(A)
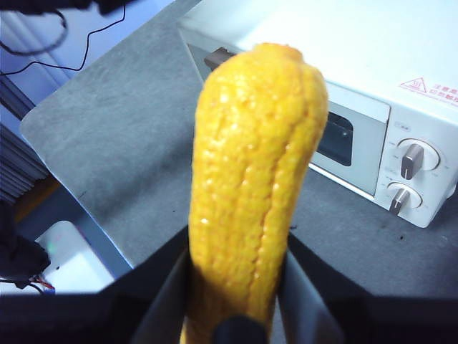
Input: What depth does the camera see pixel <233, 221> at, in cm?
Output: 9.0 cm
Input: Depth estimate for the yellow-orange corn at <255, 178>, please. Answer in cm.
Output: 8.6 cm
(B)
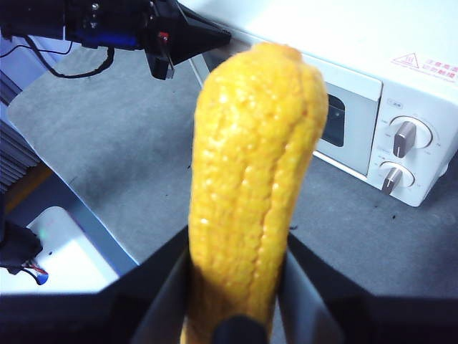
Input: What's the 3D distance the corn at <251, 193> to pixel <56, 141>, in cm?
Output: 64.9 cm
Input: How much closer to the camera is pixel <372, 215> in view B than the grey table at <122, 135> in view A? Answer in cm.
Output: 22.1 cm
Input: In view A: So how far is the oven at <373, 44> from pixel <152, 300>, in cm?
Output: 31.8 cm
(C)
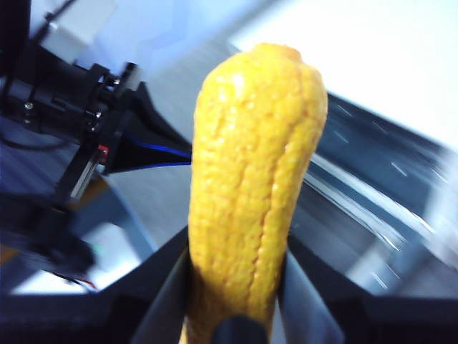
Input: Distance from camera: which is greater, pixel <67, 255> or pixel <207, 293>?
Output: pixel <67, 255>
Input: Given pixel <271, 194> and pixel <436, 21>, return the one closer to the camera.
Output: pixel <271, 194>
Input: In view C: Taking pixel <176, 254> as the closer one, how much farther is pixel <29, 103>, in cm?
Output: 14.1 cm
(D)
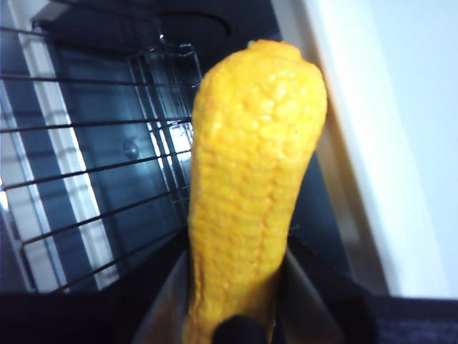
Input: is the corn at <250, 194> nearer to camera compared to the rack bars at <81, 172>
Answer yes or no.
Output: yes
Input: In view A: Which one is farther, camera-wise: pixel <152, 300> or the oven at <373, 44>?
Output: the oven at <373, 44>
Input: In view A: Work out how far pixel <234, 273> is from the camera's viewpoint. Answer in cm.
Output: 9.5 cm
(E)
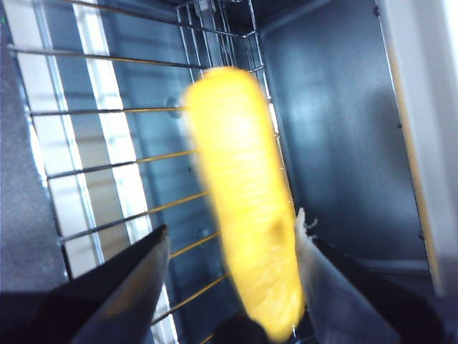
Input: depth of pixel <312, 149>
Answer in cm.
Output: 30.9 cm
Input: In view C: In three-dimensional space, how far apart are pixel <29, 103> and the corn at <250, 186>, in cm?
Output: 22.8 cm
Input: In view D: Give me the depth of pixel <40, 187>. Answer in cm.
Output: 20.7 cm
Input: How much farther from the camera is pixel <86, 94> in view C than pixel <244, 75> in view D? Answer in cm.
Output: 16.9 cm
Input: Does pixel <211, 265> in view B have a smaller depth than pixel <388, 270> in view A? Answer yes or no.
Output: yes
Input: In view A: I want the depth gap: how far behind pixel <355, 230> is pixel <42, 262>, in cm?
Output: 7.3 cm
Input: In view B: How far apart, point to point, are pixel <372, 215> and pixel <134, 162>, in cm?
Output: 38.1 cm
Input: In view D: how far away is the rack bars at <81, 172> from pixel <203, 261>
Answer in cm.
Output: 15.5 cm
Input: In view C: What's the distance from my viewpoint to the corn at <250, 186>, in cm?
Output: 8.7 cm
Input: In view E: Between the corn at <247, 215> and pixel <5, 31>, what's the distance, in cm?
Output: 16.6 cm
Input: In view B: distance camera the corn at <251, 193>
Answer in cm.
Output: 8.7 cm
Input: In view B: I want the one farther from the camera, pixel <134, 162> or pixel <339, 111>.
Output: pixel <134, 162>
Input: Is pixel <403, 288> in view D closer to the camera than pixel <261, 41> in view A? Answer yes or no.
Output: yes
